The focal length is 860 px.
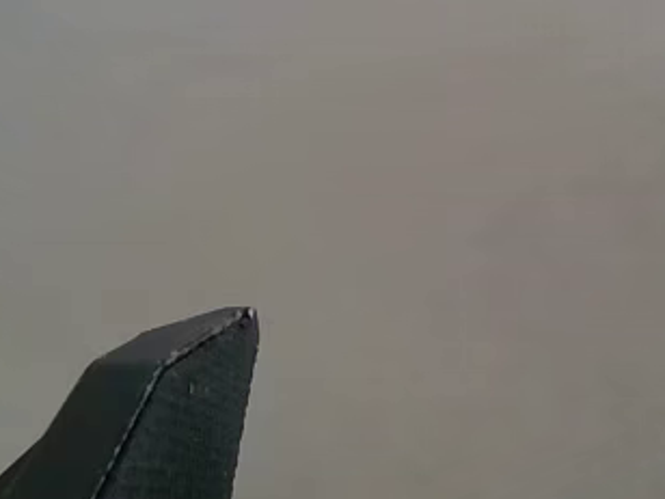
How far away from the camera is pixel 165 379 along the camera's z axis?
0.253ft

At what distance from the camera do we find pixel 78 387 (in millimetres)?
76

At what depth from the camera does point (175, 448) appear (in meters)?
0.077

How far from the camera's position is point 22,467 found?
67mm

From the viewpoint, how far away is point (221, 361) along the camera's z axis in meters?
0.094
